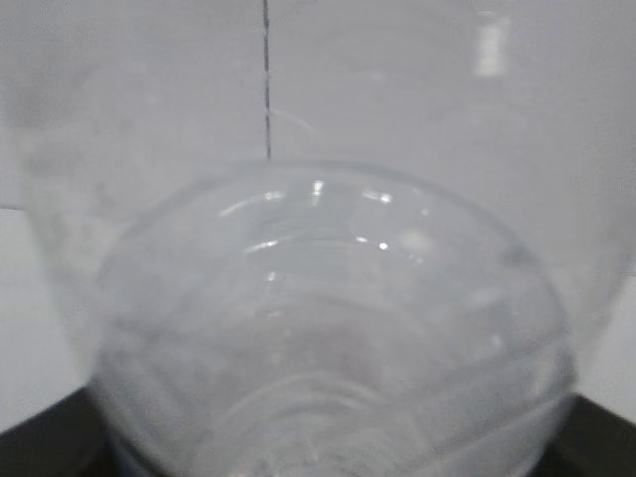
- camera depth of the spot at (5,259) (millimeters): 501
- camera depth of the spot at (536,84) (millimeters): 454
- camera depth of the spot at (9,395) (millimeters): 350
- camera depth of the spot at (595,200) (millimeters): 479
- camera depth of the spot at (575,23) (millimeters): 437
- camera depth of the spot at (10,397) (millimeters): 348
